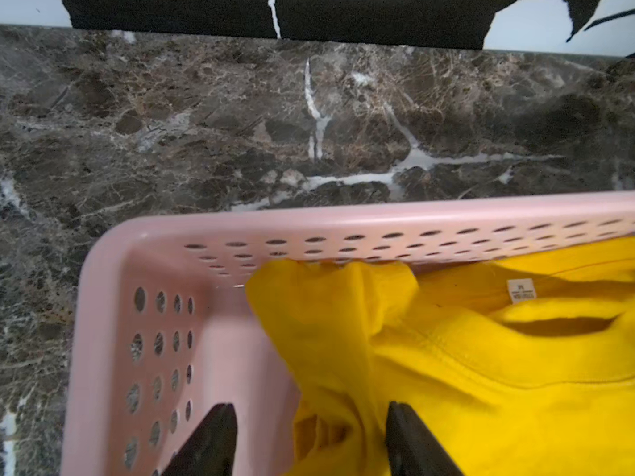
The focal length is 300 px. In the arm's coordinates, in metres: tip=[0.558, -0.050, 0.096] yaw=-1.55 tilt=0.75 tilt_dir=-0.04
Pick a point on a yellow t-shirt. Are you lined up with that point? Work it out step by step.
Yellow t-shirt: at (578, 392)
Where the gripper would land, going straight down: (305, 384)
Error right in the picture ≈ 0.123 m
Error up in the picture ≈ -0.001 m
Picture right, in the arm's axes = (cos(yaw), sin(yaw)) = (cos(-1.55), sin(-1.55)) = (0.021, -1.000)
Picture up, in the arm's axes = (-sin(yaw), cos(yaw)) = (1.000, 0.021)
Move = error right · picture right + error up · picture up = 0.123 · (0.021, -1.000) + (-0.001) · (1.000, 0.021) = (0.002, -0.123) m
Goal = tip + move = (0.558, -0.050) + (0.002, -0.123) = (0.560, -0.173) m
Distance to move = √(0.002² + (-0.123)²) = 0.123 m
Lined up (within 0.02 m)? 0.123 ≥ 0.02, so no
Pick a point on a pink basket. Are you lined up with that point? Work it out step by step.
Pink basket: at (173, 349)
Where the gripper would land, going straight down: (305, 384)
Error right in the picture ≈ -0.056 m
Error up in the picture ≈ 0.019 m
Picture right, in the arm's axes = (cos(yaw), sin(yaw)) = (cos(-1.55), sin(-1.55)) = (0.021, -1.000)
Picture up, in the arm's axes = (-sin(yaw), cos(yaw)) = (1.000, 0.021)
Move = error right · picture right + error up · picture up = -0.056 · (0.021, -1.000) + 0.019 · (1.000, 0.021) = (0.018, 0.056) m
Goal = tip + move = (0.558, -0.050) + (0.018, 0.056) = (0.576, 0.006) m
Distance to move = √(0.018² + 0.056²) = 0.059 m
Lined up (within 0.02 m)? 0.059 ≥ 0.02, so no
